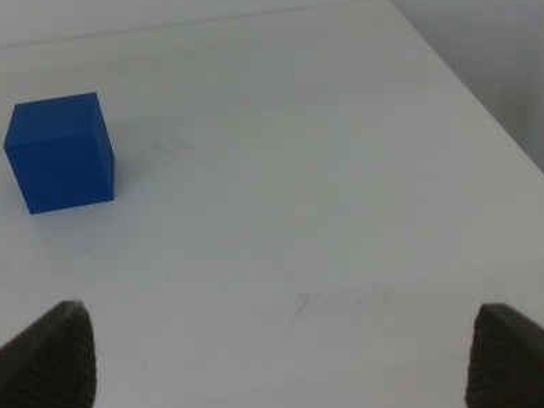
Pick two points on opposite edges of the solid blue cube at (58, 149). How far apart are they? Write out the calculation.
True span ≈ 6.8 cm
Edges: (50, 99), (68, 206)
Apparent span = √((68 − 50)² + (206 − 99)²) = 109 px
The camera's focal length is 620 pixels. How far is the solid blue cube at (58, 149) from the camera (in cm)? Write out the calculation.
Distance from the camera = focal length × true span / apparent span = 620 × 6.8 / 109 = 38.7 cm
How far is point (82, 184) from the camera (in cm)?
37.9
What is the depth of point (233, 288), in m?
0.320
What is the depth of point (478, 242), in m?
0.330
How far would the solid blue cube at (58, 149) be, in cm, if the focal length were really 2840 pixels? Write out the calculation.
Distance from the camera = focal length × true span / apparent span = 2840 × 6.8 / 109 = 177.2 cm
